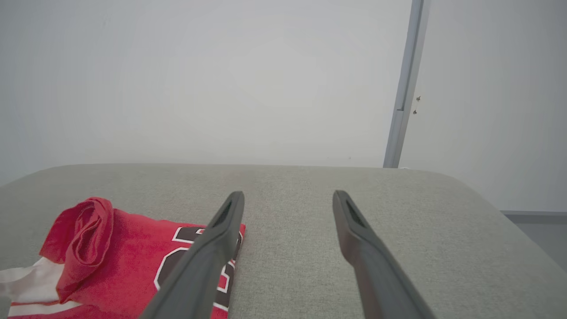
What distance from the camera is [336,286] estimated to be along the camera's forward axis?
0.228m

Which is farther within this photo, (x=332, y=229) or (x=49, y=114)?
(x=49, y=114)

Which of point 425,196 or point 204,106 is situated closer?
point 425,196

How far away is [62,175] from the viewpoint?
1.705ft

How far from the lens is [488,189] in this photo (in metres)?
0.727

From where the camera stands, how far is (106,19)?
552mm

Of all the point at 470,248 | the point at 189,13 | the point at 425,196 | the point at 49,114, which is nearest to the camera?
the point at 470,248

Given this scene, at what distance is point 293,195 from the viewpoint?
37.6 centimetres

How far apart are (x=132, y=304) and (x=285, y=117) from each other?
1.796 feet

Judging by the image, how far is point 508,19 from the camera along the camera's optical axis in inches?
20.77

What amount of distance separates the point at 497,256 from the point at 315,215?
227mm

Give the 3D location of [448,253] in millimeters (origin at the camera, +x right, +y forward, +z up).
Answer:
(204, 262, -119)

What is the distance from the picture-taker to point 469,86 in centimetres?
60.3

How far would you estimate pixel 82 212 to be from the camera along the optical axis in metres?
0.218

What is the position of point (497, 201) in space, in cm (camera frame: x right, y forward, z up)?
(75.2, 73.9, -15.7)

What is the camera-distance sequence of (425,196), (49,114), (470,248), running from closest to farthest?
(470,248) → (425,196) → (49,114)

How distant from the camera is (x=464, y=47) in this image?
1.851ft

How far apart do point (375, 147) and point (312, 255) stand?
503 mm

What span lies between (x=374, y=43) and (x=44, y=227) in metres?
0.766

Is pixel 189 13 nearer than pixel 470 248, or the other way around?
pixel 470 248

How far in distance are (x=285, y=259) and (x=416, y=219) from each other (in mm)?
209

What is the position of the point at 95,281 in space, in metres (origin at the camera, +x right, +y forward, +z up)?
(-0.164, 0.184, -0.110)

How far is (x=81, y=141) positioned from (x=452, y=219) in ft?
3.393
